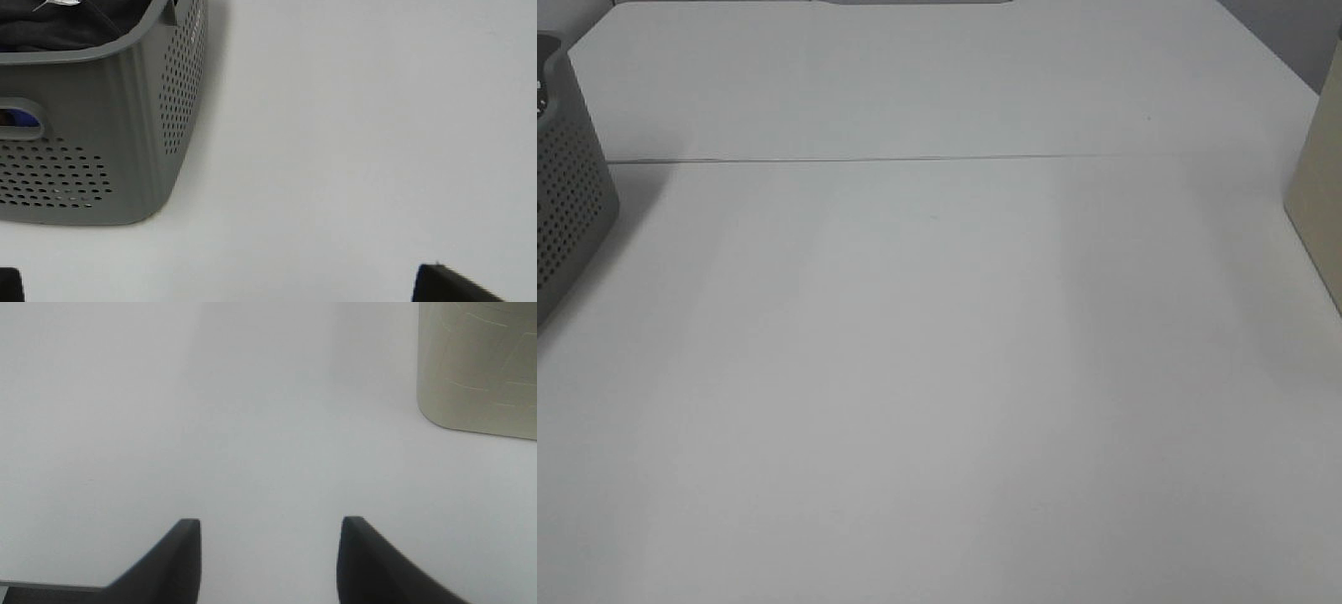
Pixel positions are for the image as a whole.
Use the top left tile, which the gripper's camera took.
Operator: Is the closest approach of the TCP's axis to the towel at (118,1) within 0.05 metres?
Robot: no
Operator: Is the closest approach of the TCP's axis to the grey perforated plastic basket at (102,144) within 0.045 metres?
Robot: no
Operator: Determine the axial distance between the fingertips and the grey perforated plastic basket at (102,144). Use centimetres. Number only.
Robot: 22
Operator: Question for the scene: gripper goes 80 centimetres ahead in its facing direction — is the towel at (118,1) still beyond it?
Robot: no
